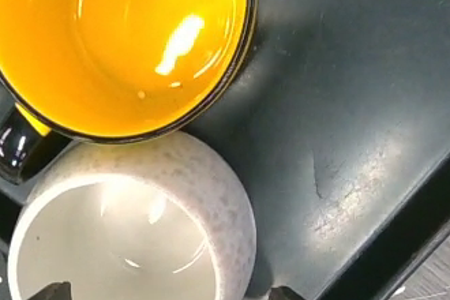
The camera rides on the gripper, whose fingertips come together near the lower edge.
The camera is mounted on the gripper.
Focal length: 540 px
Question: how far is the yellow cup near column 115, row 3 in front of gripper along the direction its pointing
Answer: approx. 138 mm

Question: Give me the fingertip distance to the cream-white cup near column 145, row 224.
Answer: approx. 113 mm

Question: Lateral offset, tool tip to the yellow cup near column 115, row 3?
Answer: left 24 mm

